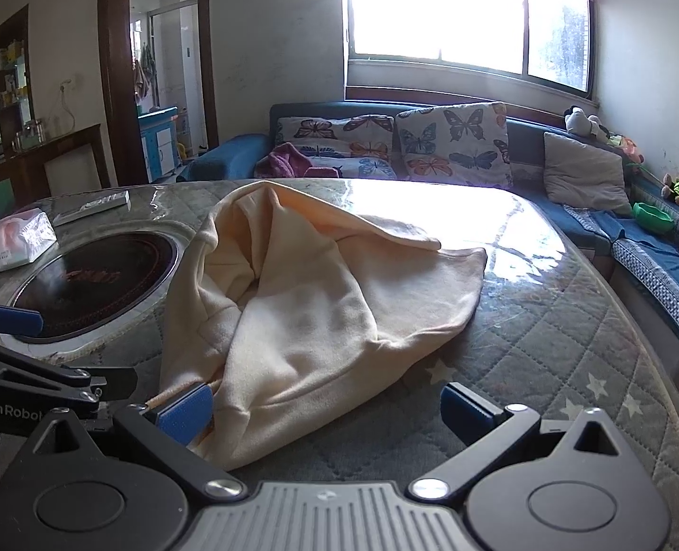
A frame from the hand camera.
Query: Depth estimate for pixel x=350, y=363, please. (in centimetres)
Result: Its depth is about 21.0 centimetres.
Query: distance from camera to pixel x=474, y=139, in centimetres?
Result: Estimated at 163.8 centimetres.
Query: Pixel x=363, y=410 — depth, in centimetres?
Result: Close to 20.2 centimetres.
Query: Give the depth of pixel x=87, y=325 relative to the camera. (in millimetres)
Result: Close to 269 millimetres.
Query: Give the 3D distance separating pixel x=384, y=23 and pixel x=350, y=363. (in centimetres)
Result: Close to 275.9 centimetres.
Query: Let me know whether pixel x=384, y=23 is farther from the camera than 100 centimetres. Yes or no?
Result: Yes
